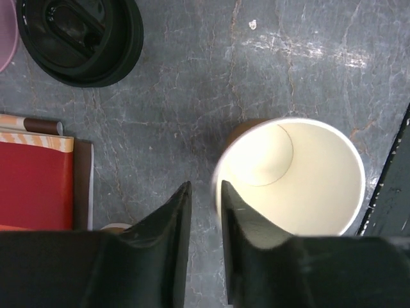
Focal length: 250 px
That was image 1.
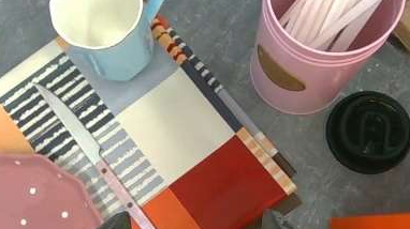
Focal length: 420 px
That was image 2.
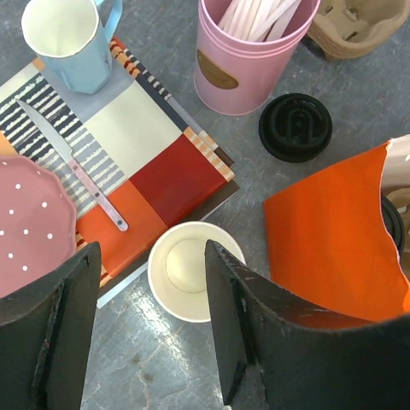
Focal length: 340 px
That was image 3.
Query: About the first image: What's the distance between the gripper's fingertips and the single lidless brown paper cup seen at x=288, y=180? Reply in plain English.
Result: Looks like 93mm.
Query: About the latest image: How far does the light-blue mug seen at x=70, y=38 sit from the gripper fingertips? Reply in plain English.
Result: My estimate: 320mm.
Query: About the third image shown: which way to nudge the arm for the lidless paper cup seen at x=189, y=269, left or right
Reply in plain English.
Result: The lidless paper cup seen at x=189, y=269? right.
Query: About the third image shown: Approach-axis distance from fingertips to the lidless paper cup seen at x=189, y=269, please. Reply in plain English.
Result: Approximately 108mm.
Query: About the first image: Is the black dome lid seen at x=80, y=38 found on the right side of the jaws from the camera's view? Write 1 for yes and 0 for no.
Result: 0
